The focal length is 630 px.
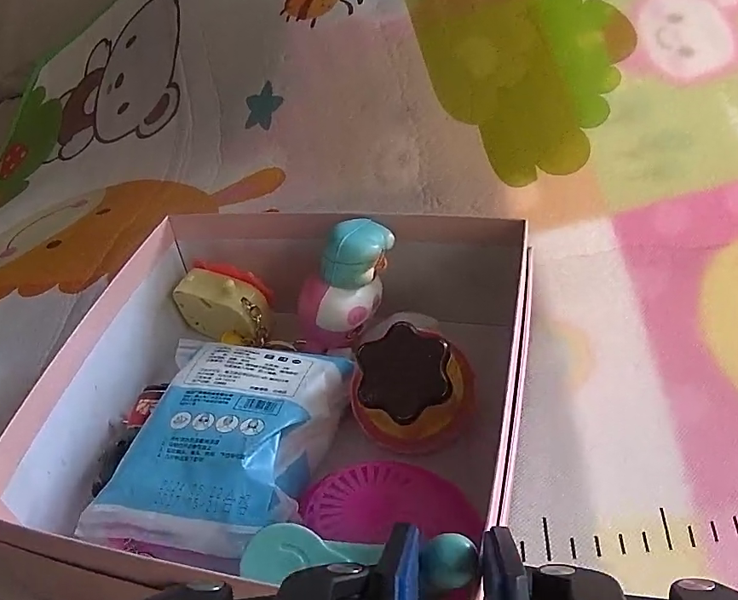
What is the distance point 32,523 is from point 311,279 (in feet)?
0.565

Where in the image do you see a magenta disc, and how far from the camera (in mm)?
[389,495], 218 mm

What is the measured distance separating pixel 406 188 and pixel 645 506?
0.281m

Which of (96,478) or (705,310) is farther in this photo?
(705,310)

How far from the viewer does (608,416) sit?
0.274m

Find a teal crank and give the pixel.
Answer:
(295, 550)

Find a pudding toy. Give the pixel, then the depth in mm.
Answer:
(410, 393), 240 mm

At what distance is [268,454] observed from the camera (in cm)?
23.3

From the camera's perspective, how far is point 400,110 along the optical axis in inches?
18.45

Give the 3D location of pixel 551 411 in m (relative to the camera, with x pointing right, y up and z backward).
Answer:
(0.085, -0.051, -0.284)

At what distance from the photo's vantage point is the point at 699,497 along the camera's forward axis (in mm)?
231

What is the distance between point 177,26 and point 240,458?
0.565 meters

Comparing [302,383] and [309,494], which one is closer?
[309,494]

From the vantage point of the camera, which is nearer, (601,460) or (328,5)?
(601,460)

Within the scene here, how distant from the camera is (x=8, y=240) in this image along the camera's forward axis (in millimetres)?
528

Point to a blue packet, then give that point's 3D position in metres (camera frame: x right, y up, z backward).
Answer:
(218, 444), at (-0.058, -0.053, -0.232)

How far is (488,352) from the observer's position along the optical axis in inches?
12.19

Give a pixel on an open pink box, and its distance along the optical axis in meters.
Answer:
[39,410], 0.248 meters

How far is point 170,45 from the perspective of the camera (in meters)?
0.640

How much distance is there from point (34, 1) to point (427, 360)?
1.382 metres

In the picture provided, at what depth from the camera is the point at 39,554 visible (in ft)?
0.645

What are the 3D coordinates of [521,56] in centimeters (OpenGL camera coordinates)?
(10.3, 17.6, -42.2)
